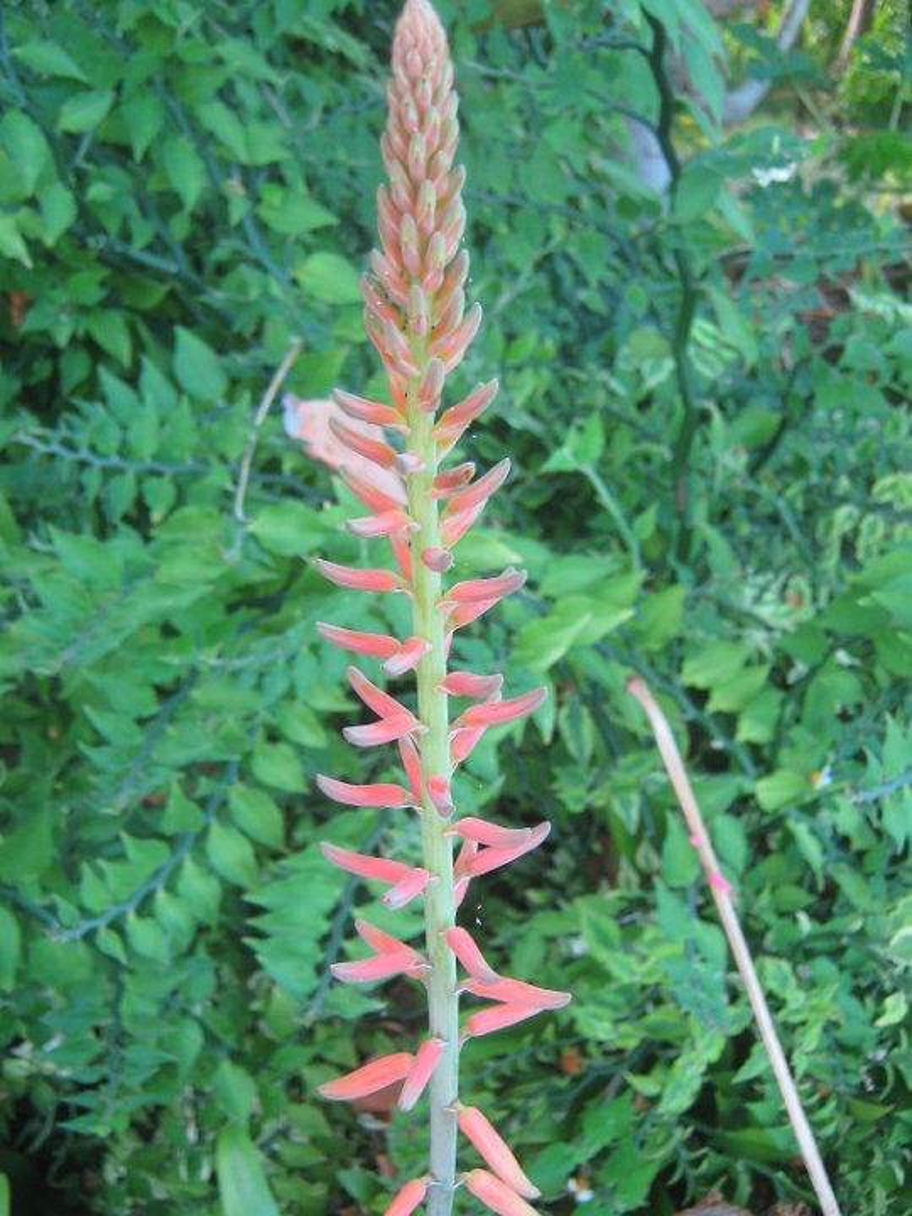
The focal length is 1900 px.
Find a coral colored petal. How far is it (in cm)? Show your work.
Location: (521, 993)
Edge pixels: (468, 987), (570, 1000)
Apparent span = √((570 − 468)² + (1000 − 987)²) = 103 px
Actual span ≈ 2.4 cm
Depth = focal length × actual span ÷ apparent span = 1900 × 2.4 ÷ 103 = 44.3 cm
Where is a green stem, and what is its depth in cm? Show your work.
Location: (429, 816)
Edge pixels: (409, 397), (443, 1215)
Apparent span = √((443 − 409)² + (1215 − 397)²) = 819 px
Actual span ≈ 18.5 cm
Depth = focal length × actual span ÷ apparent span = 1900 × 18.5 ÷ 819 = 42.9 cm
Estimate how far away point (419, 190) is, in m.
0.397
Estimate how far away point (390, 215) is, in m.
0.400
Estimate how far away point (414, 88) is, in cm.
39.9
